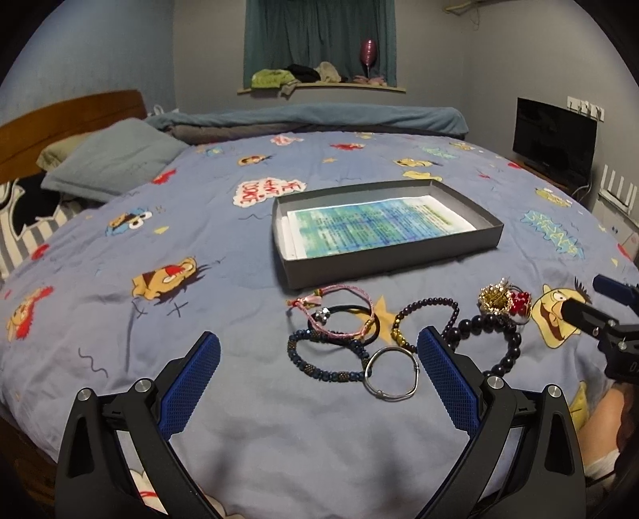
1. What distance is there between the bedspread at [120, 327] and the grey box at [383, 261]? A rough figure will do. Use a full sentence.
A string stretched from the bedspread at [120, 327] to the grey box at [383, 261] would measure 29cm.
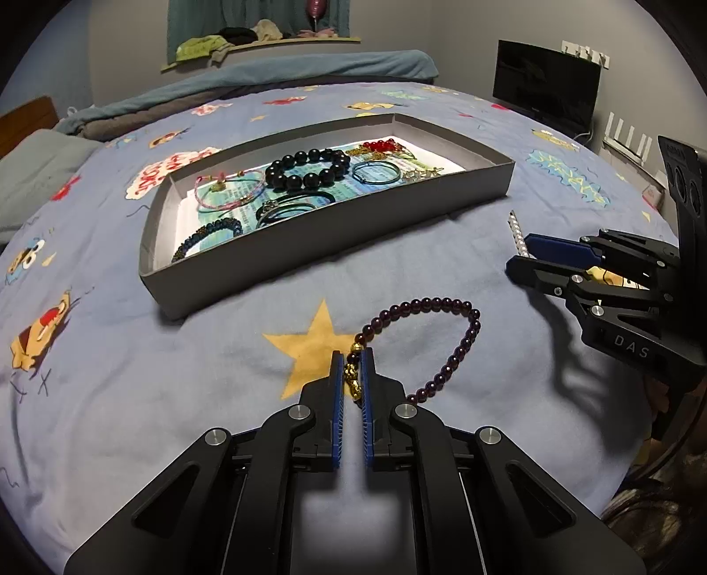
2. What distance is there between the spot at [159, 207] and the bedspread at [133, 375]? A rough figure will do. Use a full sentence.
A string stretched from the spot at [159, 207] to the bedspread at [133, 375] would measure 15cm.
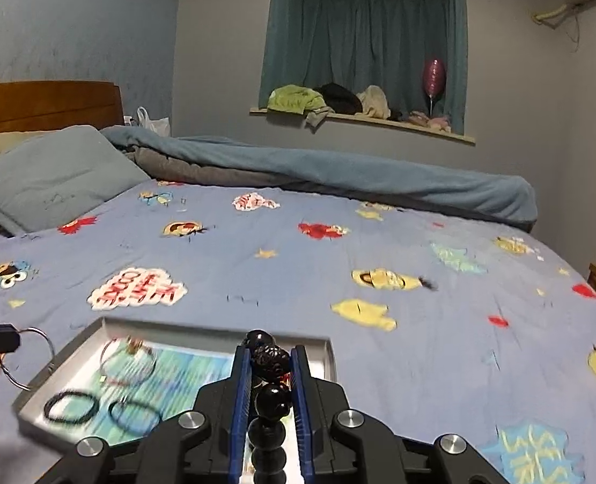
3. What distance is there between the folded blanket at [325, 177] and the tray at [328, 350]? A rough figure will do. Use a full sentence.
A string stretched from the folded blanket at [325, 177] to the tray at [328, 350] would measure 93cm.
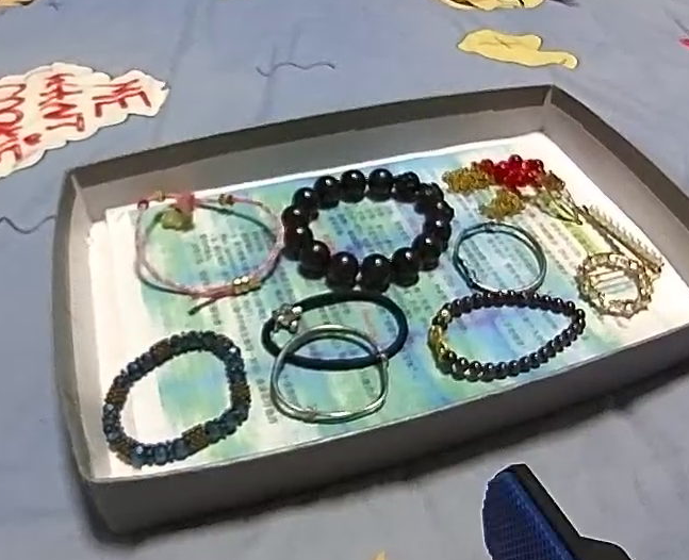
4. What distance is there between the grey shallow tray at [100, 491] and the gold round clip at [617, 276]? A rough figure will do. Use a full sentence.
A string stretched from the grey shallow tray at [100, 491] to the gold round clip at [617, 276] would measure 25cm.
